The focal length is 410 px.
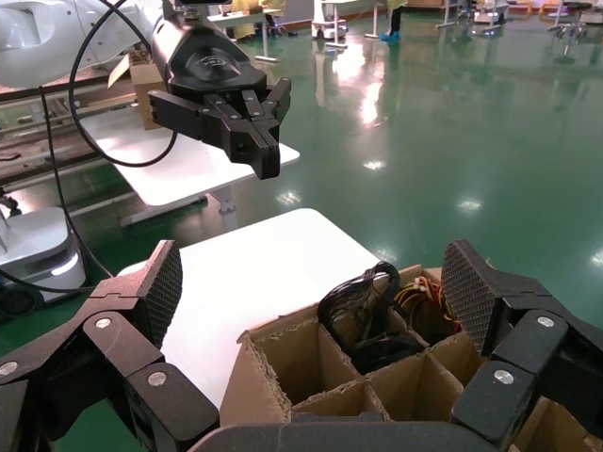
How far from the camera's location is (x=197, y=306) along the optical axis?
35.85 inches

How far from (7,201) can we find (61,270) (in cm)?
134.6

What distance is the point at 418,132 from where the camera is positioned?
12.115 ft

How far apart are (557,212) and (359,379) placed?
8.617ft

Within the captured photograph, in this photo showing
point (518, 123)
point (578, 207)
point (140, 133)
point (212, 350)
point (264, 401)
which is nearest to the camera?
point (264, 401)

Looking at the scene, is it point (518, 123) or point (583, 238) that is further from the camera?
point (518, 123)

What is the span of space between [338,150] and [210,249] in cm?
247.9

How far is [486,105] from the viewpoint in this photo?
420.8cm

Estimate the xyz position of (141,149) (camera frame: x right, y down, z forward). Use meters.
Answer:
(-0.678, -0.325, 1.714)

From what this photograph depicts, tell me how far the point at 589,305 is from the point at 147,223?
2.361 metres

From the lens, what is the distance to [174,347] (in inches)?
31.91

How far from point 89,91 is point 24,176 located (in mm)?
563

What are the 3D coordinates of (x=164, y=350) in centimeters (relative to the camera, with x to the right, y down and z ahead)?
(-27.4, 24.9, 80.4)

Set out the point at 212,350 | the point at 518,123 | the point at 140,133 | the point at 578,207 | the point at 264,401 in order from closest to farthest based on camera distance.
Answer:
the point at 264,401, the point at 212,350, the point at 140,133, the point at 578,207, the point at 518,123

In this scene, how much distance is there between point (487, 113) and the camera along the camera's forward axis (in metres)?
4.035

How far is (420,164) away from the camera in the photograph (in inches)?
123.99

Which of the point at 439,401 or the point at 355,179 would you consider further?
the point at 355,179

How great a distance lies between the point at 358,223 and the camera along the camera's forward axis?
2.515 meters

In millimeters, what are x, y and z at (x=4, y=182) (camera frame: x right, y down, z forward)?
(-1542, -227, 2050)

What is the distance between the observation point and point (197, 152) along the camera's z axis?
5.396 feet

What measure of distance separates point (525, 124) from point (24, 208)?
13.461 ft

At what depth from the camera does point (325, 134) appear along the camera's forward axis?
3.705 m
